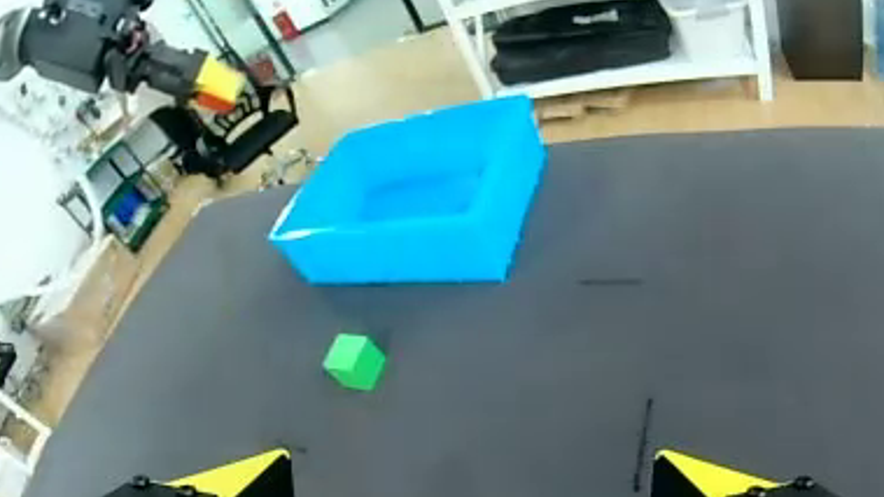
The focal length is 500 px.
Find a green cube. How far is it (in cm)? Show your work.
Position in the image: (353, 362)
Opposite edges: (330, 351), (382, 373)
Span in the image = √((382 - 330)² + (373 - 351)²) = 56 px
Actual span ≈ 4.3 cm
Distance from the camera = focal length · actual span / span in the image = 500 · 4.3 / 56 = 38.4 cm
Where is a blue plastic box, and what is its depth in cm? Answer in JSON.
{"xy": [418, 199], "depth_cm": 50.7}
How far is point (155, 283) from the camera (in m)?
0.68
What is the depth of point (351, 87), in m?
3.07
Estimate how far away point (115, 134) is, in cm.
297.8
